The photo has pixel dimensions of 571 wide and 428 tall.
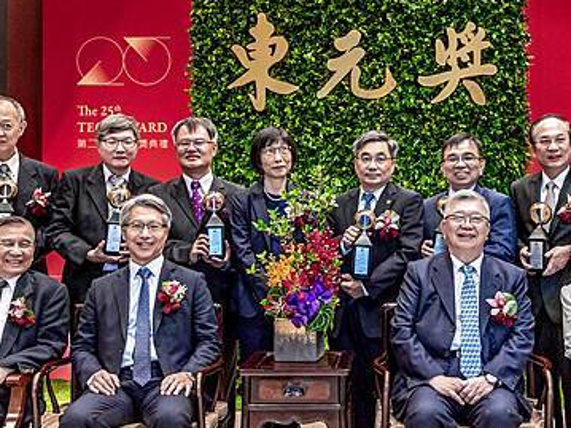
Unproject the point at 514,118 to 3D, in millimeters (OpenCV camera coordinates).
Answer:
(1534, -639, 7486)

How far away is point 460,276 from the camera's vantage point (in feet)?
14.8

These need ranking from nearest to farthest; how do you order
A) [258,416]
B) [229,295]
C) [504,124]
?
[258,416] < [229,295] < [504,124]

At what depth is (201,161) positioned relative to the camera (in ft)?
17.0

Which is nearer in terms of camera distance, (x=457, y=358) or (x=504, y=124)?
(x=457, y=358)

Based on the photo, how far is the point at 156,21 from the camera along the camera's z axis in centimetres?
855

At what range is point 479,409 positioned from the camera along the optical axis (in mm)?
4207

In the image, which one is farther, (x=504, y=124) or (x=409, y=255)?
(x=504, y=124)

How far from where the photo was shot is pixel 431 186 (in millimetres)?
7504

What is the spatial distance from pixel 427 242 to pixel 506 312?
2.69ft

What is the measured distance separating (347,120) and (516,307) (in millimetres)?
3369

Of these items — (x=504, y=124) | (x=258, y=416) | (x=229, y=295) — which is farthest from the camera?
(x=504, y=124)

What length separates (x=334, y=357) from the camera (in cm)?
464

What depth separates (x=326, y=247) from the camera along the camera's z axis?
14.7ft

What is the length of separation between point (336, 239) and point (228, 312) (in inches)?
34.4

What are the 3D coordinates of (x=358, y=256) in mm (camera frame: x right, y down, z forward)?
(324, 190, 4943)

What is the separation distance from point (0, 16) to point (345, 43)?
232cm

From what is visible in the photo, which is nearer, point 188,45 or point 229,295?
point 229,295

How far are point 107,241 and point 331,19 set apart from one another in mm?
3092

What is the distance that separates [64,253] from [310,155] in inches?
109

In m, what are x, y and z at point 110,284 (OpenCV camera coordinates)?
(-0.72, 0.29, 4.57)

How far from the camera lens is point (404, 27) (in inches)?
297

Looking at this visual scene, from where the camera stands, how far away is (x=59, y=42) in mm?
8537
